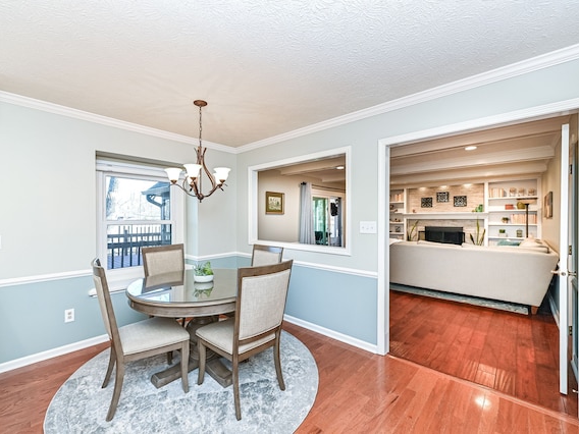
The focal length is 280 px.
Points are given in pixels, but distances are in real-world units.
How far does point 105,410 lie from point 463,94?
11.6 feet

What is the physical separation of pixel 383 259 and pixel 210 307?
169 centimetres

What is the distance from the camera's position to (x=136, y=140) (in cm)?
315

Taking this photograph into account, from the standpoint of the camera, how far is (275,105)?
2.67 metres

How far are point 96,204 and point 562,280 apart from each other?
4256mm

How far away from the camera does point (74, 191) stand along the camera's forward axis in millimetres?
2692

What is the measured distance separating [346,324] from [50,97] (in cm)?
356

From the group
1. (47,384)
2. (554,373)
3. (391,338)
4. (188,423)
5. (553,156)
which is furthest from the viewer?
(553,156)

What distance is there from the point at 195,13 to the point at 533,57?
2.19 m

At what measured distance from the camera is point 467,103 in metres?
2.30

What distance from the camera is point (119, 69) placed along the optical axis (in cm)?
196

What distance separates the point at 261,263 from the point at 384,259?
1313 mm

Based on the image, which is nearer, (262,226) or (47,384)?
(47,384)

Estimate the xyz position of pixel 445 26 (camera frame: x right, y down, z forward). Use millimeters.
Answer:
(875, -1071, 1628)

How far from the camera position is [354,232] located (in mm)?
2958

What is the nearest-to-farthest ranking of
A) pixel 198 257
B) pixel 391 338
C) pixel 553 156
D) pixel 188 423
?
1. pixel 188 423
2. pixel 391 338
3. pixel 198 257
4. pixel 553 156

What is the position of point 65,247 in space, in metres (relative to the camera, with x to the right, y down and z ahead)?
(-2.20, 0.30, 2.63)

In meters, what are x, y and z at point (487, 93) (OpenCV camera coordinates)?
(1.50, -0.94, 2.21)

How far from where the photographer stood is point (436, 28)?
64.3 inches

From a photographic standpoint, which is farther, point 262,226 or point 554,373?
point 262,226

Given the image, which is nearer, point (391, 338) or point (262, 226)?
point (391, 338)

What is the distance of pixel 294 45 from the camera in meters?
1.74

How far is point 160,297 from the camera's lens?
6.78 feet
